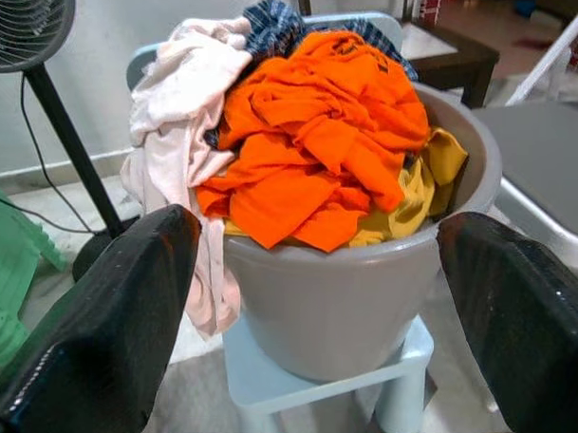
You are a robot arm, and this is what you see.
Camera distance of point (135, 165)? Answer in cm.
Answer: About 34.0 centimeters
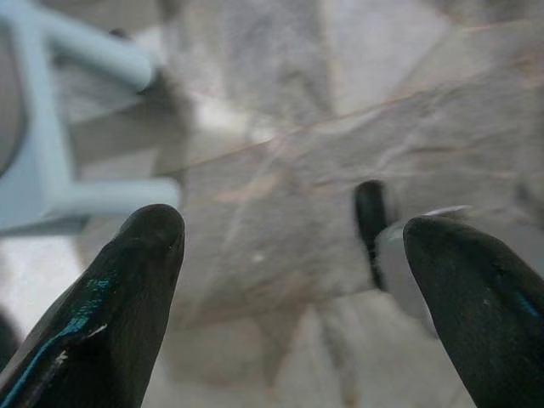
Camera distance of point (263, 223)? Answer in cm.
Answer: About 65.1 centimeters
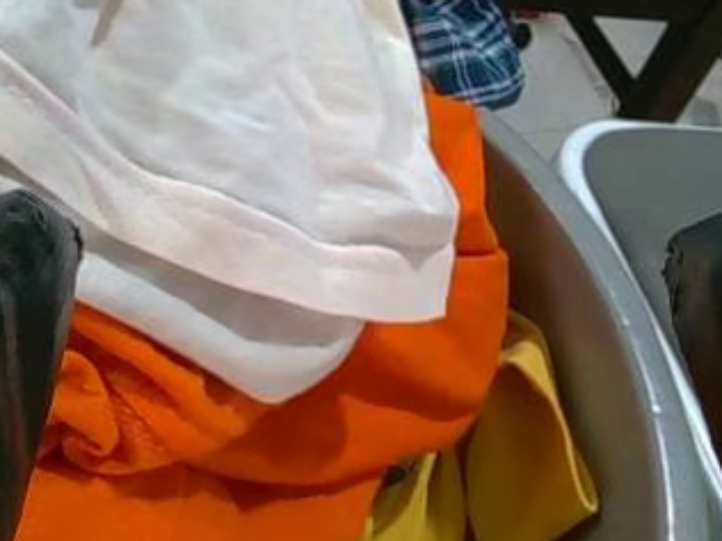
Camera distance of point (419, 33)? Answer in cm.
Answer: About 31.4 centimeters
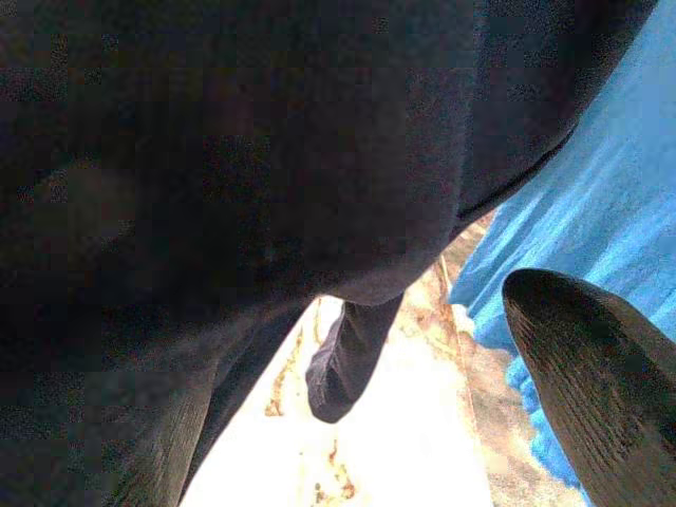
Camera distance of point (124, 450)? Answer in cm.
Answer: About 5.9 centimeters
